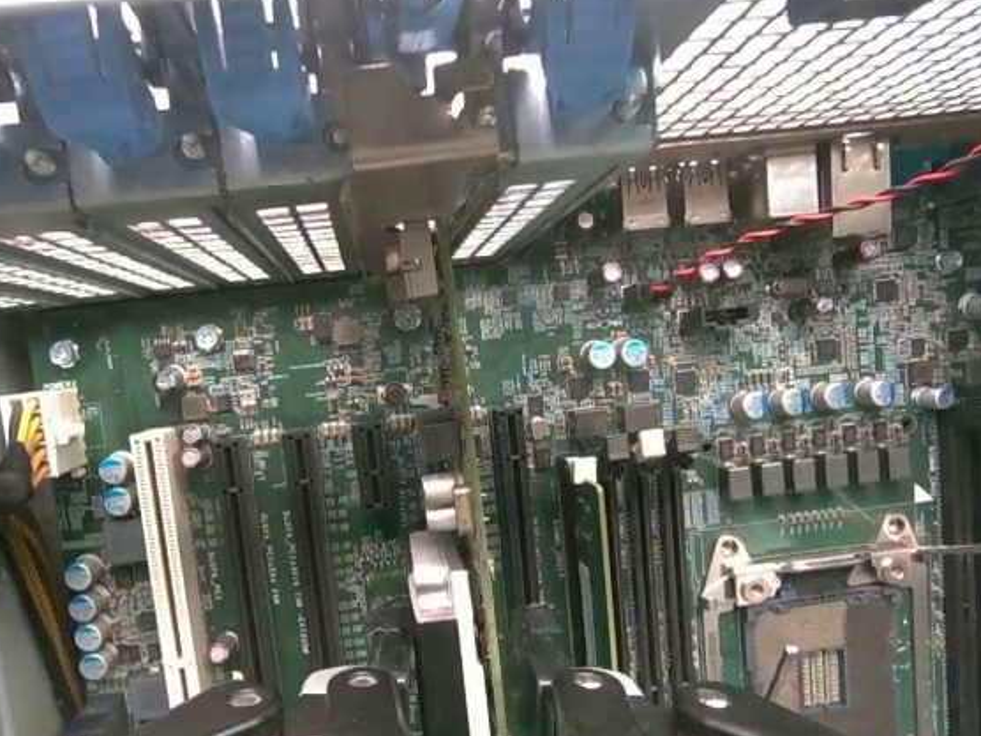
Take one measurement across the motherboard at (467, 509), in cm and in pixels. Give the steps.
Real size ≈ 27.5 cm
Opposite edges: (64, 543), (937, 470)
Apparent size = sqrt((937 - 64)^2 + (543 - 470)^2) = 876 px
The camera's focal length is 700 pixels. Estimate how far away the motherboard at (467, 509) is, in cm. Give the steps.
Distance from the camera = focal length * real size / apparent size = 700 * 27.5 / 876 = 22.0 cm
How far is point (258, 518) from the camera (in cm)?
20.9
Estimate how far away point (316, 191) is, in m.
0.103
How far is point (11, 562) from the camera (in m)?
0.190
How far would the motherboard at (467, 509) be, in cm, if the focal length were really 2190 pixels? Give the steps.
Distance from the camera = focal length * real size / apparent size = 2190 * 27.5 / 876 = 68.8 cm
